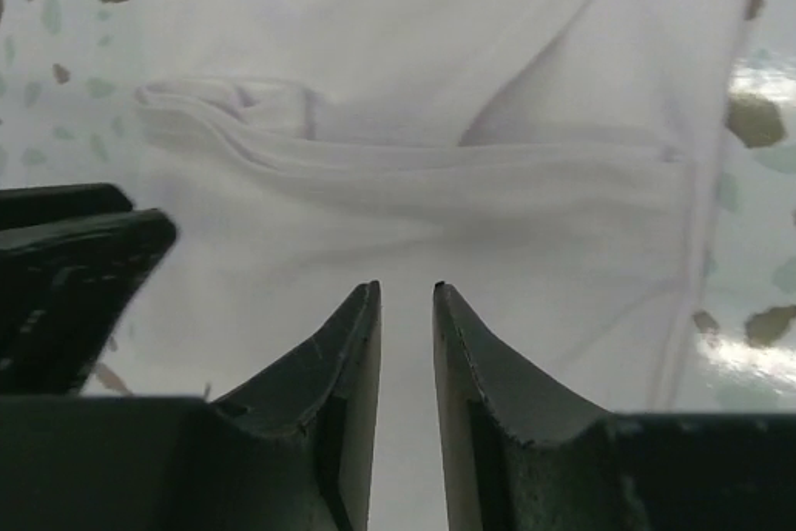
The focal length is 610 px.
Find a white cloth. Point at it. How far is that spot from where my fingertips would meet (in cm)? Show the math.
Where the fingertips would meet: pixel (404, 298), depth ≈ 14.9 cm
White cloth: pixel (568, 224), depth ≈ 22.4 cm
Forward = object depth − fingertip depth = 22.4 − 14.9 = 7.5 cm
Right of the fingertips ≈ 6.0 cm
Down from the fingertips ≈ -1.8 cm
Distance = √(forward² + right² + down²) = √(7.5² + 6.0² + (-1.8)²) = 9.8 cm
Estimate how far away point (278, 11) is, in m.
0.249
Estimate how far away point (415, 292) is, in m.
0.249
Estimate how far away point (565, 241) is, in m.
0.226
